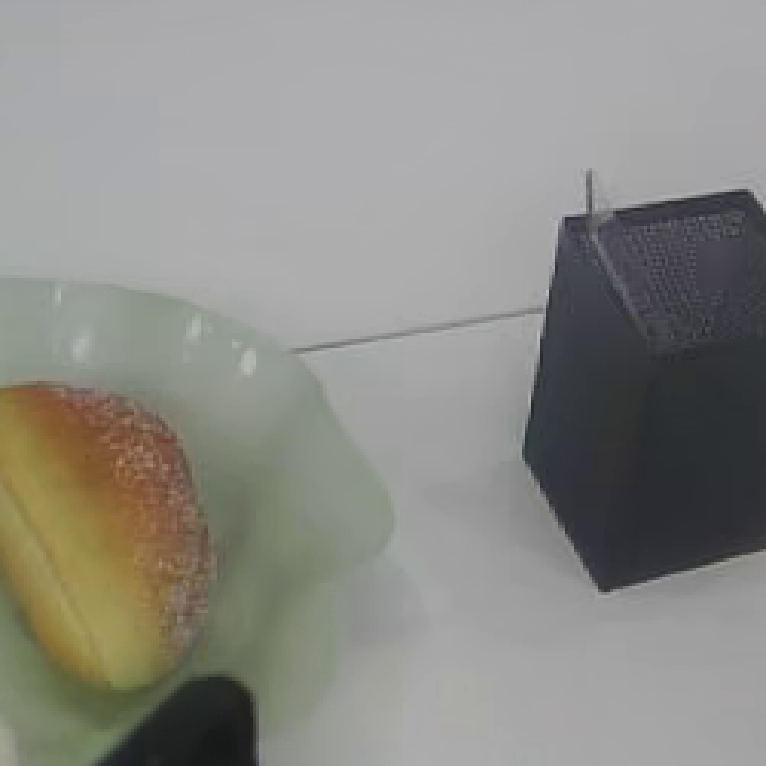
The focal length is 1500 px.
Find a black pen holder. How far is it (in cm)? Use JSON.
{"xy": [694, 337], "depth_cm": 44.7}
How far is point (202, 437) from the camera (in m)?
0.500
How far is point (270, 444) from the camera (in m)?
0.491
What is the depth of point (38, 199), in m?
0.629
